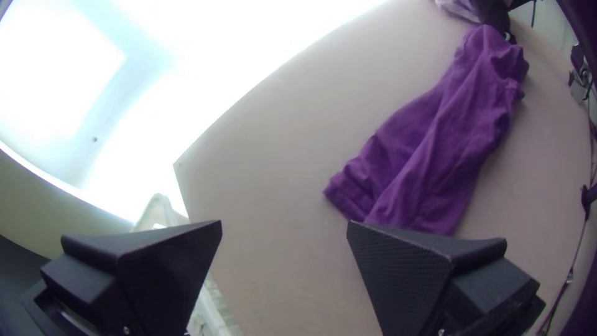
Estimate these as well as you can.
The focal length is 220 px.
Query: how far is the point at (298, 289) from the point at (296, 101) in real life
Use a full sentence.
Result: The segment joining the point at (296, 101) and the point at (298, 289) has a length of 33.1 centimeters.
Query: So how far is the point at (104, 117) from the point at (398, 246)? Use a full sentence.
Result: From the point at (104, 117) to the point at (398, 246) it is 69.3 centimeters.
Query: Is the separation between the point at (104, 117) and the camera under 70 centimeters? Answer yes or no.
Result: Yes.
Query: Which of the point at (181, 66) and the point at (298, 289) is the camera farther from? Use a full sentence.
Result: Of the two, the point at (181, 66) and the point at (298, 289), the farther is the point at (181, 66).
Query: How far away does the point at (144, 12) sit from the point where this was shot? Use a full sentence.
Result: Relative to the camera, the point at (144, 12) sits at a depth of 33.4 centimeters.
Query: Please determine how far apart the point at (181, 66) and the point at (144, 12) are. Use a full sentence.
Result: The point at (181, 66) and the point at (144, 12) are 20.2 centimeters apart.
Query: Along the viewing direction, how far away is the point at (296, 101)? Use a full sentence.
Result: The z-distance from the camera to the point at (296, 101) is 40.5 centimeters.
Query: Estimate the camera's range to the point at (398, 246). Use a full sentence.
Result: The photo places the point at (398, 246) at a depth of 6.3 centimeters.
